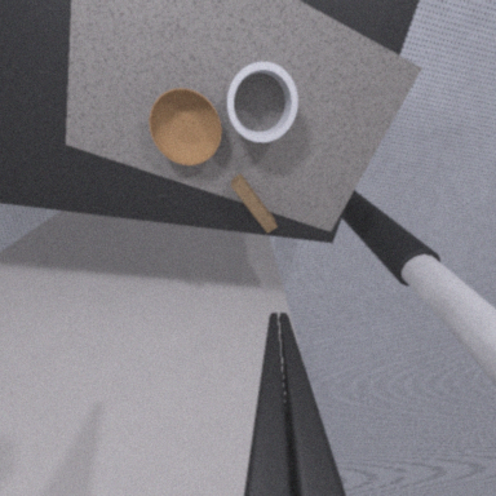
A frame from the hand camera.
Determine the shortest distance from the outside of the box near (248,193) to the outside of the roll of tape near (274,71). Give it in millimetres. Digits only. 58
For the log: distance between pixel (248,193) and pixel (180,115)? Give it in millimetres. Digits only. 148
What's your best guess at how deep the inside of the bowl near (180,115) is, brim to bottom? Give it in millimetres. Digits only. 25
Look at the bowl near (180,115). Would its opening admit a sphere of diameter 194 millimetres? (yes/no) No
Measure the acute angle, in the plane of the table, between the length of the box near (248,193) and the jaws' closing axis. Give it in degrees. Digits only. 55
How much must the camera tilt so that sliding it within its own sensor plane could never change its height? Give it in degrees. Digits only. 30
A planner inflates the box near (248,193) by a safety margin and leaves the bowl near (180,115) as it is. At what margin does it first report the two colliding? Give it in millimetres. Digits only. 51
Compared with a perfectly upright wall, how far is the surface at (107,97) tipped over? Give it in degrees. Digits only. 90
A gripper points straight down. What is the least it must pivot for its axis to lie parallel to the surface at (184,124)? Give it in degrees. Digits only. 90
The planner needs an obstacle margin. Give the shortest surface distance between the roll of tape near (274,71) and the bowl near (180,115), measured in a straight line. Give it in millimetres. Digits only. 14
